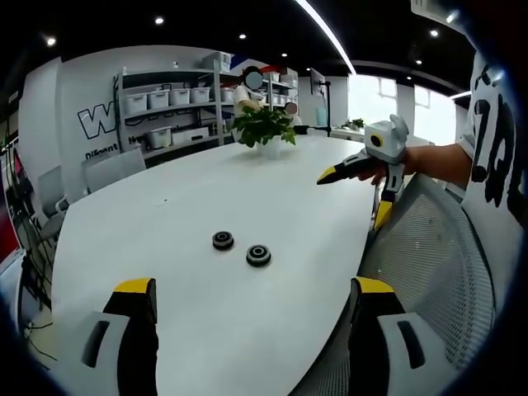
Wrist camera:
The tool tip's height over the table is 14.2 cm.
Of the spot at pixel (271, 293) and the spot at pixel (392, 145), the spot at pixel (271, 293) is lower.
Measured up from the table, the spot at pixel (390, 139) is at 22.7 cm.
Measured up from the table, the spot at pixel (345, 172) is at 14.1 cm.
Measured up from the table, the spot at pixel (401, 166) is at 18.3 cm.
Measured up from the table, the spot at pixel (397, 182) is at 15.9 cm.
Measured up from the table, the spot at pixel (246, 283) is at 0.0 cm.
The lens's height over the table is 24.8 cm.
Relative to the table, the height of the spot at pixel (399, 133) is 24.0 cm.
